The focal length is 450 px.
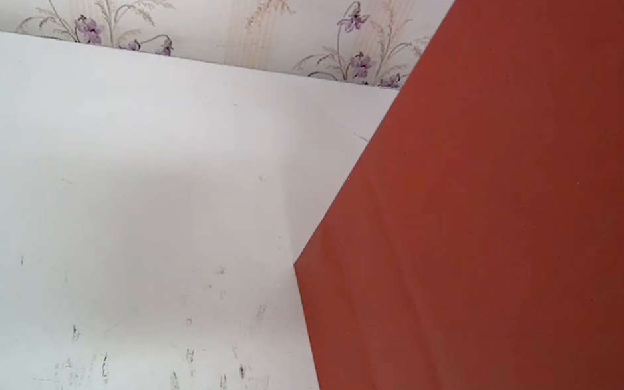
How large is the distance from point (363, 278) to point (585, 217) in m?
0.109

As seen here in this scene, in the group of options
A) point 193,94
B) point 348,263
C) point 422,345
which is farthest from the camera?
point 193,94

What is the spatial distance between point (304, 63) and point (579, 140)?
306 millimetres

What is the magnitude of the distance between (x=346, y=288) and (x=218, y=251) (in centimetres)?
9.1

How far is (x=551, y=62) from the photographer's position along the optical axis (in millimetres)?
126

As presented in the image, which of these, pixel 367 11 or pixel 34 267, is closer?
pixel 34 267

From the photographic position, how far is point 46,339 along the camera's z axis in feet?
0.731

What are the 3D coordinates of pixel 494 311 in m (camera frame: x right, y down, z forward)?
(0.052, 0.032, 0.142)

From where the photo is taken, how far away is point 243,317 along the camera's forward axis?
0.859 feet

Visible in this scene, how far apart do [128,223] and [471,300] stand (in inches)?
8.02

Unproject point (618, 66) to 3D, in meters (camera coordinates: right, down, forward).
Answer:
(0.067, -0.027, 0.111)

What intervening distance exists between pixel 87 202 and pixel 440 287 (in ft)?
0.704

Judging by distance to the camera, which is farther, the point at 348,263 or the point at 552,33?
the point at 348,263

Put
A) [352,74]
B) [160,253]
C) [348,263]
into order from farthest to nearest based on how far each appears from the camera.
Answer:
1. [352,74]
2. [160,253]
3. [348,263]

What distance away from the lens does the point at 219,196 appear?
298 millimetres

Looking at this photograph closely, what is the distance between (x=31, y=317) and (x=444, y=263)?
21.0cm

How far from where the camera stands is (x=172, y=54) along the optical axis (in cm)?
37.0

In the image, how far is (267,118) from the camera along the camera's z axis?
0.346 m

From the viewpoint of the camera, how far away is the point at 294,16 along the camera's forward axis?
0.363 m

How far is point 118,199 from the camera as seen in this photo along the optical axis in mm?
275

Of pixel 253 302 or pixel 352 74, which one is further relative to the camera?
pixel 352 74

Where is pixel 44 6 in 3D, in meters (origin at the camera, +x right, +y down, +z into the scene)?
(-0.210, -0.138, 0.322)

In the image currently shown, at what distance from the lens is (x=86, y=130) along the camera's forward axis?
29.4cm
